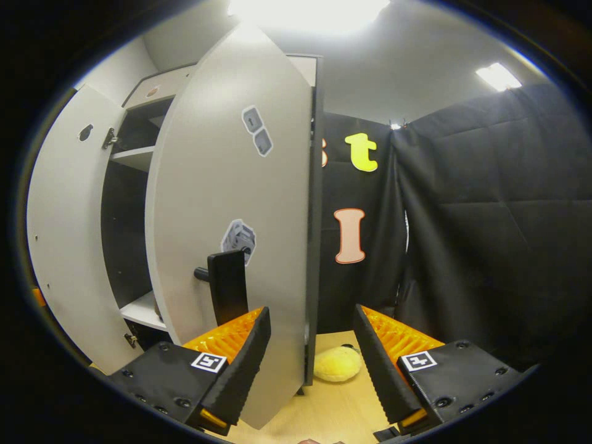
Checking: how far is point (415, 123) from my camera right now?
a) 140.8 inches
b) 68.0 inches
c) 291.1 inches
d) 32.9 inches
d)
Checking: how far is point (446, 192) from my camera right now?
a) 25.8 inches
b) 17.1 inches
a)
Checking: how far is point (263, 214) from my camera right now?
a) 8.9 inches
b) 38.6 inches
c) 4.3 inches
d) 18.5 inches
a)
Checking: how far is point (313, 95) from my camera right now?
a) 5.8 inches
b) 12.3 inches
b)
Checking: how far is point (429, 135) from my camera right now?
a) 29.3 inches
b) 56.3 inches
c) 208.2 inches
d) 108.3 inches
a)
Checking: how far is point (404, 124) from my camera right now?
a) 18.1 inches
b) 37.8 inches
b)
